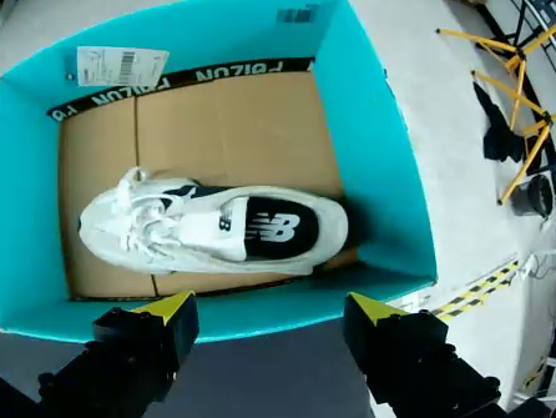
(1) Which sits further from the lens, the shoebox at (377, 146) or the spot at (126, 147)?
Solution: The spot at (126, 147), it's more distant.
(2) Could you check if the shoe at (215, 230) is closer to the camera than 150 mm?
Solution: no
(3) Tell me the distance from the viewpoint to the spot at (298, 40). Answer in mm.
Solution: Roughly 265 mm.
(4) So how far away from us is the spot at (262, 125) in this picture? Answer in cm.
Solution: That's 32.3 cm.
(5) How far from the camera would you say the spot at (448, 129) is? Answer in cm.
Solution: Looks like 125.7 cm.
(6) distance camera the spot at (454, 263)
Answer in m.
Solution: 1.175 m or so.
